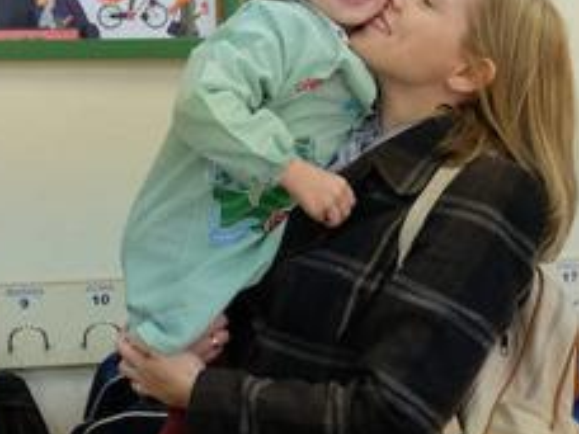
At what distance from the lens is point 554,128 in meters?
1.24

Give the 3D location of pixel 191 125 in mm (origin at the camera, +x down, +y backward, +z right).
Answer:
(-107, -1262, -115)

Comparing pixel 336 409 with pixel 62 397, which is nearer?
pixel 336 409

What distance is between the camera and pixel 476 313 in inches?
44.7

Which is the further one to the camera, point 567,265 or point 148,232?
point 567,265

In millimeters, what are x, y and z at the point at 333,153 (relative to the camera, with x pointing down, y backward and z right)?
(-81, -1389, 55)

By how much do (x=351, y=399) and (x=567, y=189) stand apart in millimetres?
352

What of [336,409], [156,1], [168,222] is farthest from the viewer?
[156,1]

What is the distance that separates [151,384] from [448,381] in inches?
13.6

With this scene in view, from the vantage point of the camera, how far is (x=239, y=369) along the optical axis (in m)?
1.26

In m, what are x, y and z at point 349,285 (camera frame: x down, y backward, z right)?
(0.07, -1.18, 0.06)

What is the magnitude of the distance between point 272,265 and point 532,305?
32 centimetres

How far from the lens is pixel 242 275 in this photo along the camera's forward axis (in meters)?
1.29

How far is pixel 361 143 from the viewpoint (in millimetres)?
1376

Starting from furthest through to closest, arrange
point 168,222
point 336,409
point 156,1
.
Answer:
point 156,1 → point 168,222 → point 336,409

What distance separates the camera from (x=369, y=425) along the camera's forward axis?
1.11 metres

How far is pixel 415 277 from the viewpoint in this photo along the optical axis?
1.13m

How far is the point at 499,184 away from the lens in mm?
1169

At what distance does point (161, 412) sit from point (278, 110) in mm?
607

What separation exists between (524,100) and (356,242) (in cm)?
25

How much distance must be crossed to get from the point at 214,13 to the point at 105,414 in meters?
0.70

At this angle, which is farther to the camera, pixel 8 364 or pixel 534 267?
pixel 8 364

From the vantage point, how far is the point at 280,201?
51.6 inches
